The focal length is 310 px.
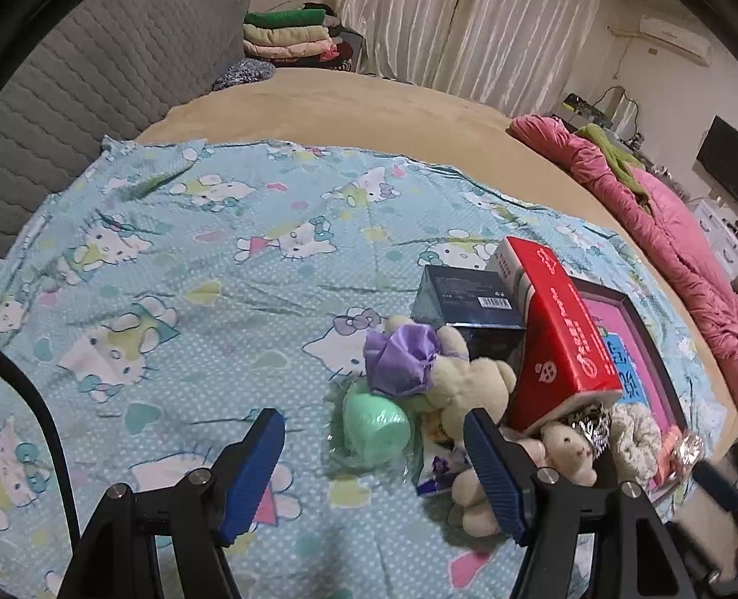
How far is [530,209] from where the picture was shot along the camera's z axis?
21.76 inches

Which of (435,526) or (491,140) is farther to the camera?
(491,140)

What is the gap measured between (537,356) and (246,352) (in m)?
0.229

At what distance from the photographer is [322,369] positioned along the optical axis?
23.8 centimetres

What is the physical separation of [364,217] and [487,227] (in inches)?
7.71

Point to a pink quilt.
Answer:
(684,260)

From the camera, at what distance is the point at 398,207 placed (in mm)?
435

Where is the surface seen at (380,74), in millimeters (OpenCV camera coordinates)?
(80, -1928, 2147)

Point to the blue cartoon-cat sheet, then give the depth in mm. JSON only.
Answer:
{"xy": [175, 280], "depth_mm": 261}

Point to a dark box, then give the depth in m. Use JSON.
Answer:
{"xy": [468, 301], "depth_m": 0.239}

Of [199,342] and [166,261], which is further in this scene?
[166,261]

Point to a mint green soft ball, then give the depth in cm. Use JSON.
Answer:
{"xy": [374, 431], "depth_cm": 17.7}

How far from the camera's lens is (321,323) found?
0.890 feet

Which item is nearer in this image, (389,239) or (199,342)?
(199,342)

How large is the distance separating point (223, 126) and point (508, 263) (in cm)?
62.6

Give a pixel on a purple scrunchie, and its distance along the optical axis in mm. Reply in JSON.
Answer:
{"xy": [399, 359], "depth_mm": 188}

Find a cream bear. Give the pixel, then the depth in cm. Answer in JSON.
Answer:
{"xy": [474, 383], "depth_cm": 18.4}

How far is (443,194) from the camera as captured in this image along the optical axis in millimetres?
492

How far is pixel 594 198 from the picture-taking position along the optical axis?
0.801m

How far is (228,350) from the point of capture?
0.231 meters

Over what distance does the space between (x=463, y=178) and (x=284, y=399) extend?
0.515 meters

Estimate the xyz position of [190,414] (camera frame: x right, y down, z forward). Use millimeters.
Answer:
(-128, 78, 183)

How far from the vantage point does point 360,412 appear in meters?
0.187
